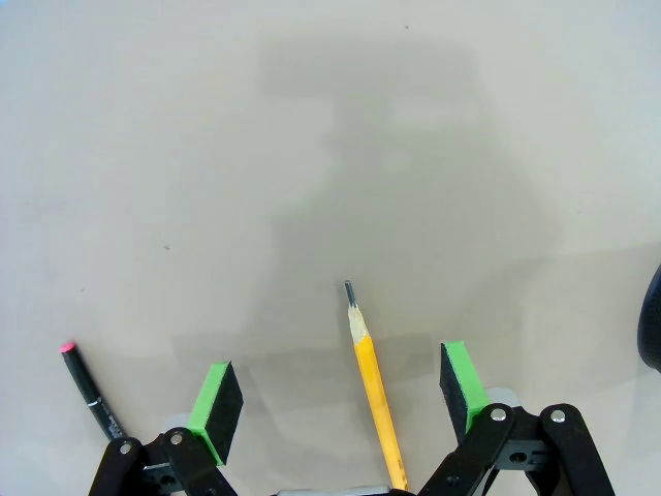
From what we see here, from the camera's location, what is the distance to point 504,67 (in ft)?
0.39

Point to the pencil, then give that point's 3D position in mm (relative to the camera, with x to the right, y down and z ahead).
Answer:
(374, 389), at (19, 57, 154)

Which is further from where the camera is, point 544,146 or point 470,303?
point 470,303

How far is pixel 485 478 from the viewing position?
2.96 inches

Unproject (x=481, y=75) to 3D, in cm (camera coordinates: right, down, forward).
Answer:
(5.6, -6.7, 12.0)

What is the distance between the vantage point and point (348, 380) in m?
0.16

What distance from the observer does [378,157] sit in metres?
0.13

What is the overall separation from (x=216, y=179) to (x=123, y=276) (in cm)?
6.5

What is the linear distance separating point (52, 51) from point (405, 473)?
0.28m

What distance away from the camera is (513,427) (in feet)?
0.29

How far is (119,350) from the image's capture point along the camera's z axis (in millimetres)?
164

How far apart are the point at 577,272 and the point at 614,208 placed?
33 millimetres

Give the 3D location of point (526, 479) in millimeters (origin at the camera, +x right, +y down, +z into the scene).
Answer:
(118, 135, 177)

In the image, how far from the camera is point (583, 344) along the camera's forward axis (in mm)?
149

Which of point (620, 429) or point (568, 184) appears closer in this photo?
point (568, 184)

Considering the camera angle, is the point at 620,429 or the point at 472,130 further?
the point at 620,429

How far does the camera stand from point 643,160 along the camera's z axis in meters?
0.12

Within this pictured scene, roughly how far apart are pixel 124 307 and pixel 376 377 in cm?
11.9
